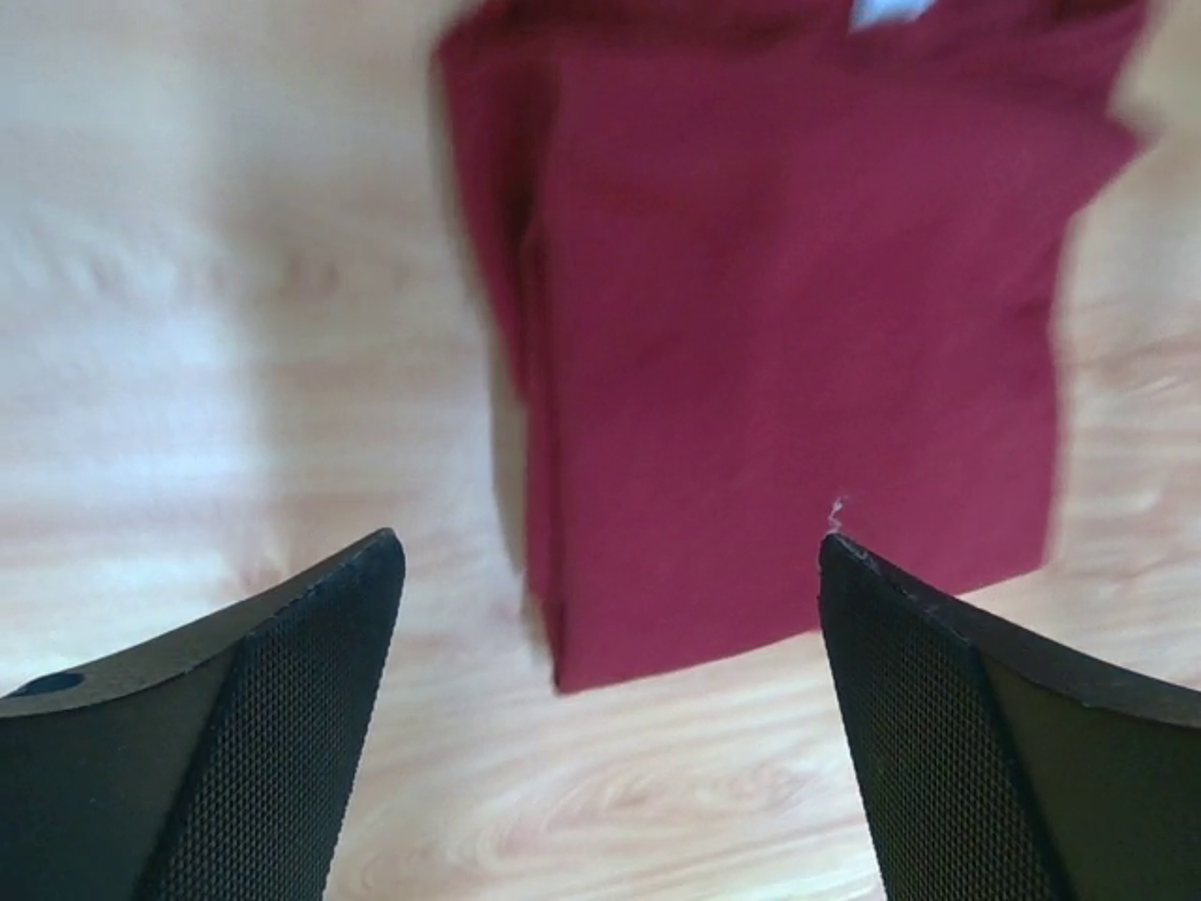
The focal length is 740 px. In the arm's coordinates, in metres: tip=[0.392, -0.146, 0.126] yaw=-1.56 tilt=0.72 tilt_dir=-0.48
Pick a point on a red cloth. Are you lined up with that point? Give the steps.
Red cloth: pixel (764, 226)
Spot straight below the gripper: (491, 448)
Gap right in the image ≈ 0.072 m
Gap up in the image ≈ 0.070 m
Image right, in the arm's axes = (cos(yaw), sin(yaw)) = (cos(-1.56), sin(-1.56)) = (0.011, -1.000)
Image up, in the arm's axes = (-sin(yaw), cos(yaw)) = (1.000, 0.011)
Move = gap right × image right + gap up × image up = 0.072 × (0.011, -1.000) + 0.070 × (1.000, 0.011) = (0.071, -0.071) m
New position = tip + move = (0.392, -0.146) + (0.071, -0.071) = (0.463, -0.217) m
Distance to move = √(0.071² + (-0.071)²) = 0.100 m
Lined up (within 0.02 m)? 0.100 ≥ 0.02, so no
